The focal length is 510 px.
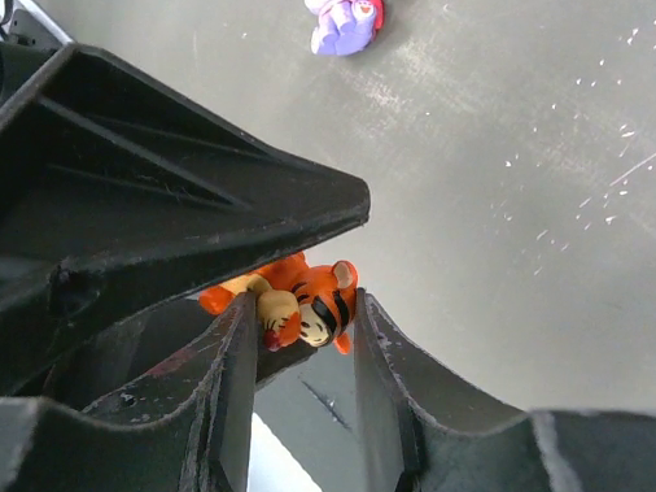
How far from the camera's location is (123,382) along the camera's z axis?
150 mm

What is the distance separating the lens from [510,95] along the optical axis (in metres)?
0.269

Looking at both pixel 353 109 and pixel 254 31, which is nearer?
pixel 353 109

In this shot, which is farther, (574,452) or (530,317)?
(530,317)

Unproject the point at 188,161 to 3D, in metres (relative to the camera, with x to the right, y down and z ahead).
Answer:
(-0.033, -0.020, 0.120)

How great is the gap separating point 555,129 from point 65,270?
0.813 ft

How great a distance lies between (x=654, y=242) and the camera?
0.242 meters

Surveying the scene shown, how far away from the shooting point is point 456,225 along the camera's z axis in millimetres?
292

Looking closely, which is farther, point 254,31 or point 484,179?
point 254,31

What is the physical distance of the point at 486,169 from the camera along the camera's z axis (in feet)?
0.918

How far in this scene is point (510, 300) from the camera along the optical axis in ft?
0.922

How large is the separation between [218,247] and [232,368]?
0.083 ft

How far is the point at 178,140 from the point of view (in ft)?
0.411

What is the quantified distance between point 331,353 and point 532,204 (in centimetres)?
20.7

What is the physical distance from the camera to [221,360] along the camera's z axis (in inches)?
3.58

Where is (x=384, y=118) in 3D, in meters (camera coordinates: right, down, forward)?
(0.034, -0.078, 0.309)

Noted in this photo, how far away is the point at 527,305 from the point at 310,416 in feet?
0.704

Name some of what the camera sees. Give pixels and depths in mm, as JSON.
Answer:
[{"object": "orange striped tiger toy", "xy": [319, 304], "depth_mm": 131}]
